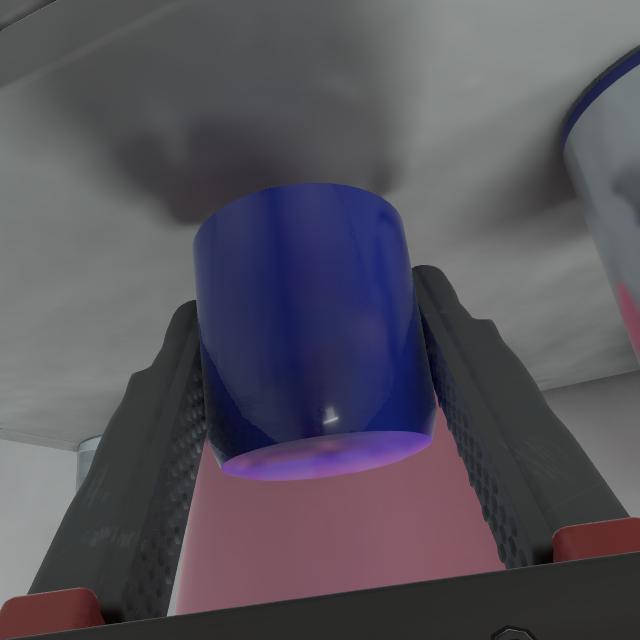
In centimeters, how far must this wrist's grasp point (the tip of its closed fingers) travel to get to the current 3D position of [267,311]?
5.0

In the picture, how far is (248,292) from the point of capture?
0.12 metres

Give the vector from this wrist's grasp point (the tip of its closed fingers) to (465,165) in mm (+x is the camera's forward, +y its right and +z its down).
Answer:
(22, 51, -48)

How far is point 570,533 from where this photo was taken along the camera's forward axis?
7.3 cm

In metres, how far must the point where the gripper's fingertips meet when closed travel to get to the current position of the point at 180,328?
0.04

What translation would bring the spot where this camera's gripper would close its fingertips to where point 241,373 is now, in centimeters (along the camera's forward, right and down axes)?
(-5.0, -1.4, 1.4)

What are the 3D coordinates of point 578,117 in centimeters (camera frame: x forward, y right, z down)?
(16.7, 7.6, -5.9)

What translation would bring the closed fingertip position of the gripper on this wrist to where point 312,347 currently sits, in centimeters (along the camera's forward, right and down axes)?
(-5.4, 0.1, 0.9)

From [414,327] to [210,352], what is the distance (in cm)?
4.6

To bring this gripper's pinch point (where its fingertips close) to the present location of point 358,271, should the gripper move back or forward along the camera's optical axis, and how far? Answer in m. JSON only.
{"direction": "back", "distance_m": 0.045}

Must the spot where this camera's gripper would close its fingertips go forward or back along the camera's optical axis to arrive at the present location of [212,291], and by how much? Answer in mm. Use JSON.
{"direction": "back", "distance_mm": 38}

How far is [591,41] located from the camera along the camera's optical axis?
0.488 ft

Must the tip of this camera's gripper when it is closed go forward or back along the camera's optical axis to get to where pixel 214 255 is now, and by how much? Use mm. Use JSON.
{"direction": "back", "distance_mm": 36}

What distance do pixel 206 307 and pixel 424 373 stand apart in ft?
0.17

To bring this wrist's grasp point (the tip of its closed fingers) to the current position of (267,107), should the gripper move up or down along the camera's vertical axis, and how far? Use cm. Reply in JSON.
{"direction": "up", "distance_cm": 5.5}

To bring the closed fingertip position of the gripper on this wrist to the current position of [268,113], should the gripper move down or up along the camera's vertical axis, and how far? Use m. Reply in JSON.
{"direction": "up", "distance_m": 0.054}

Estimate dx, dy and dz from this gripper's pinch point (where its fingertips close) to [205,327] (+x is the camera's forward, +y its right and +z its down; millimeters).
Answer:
(-37, -24, 5)

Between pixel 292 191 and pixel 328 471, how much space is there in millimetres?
69

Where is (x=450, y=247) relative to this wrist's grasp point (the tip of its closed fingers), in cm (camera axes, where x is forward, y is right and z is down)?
(7.2, 5.8, -2.7)

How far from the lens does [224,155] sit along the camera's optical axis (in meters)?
0.17
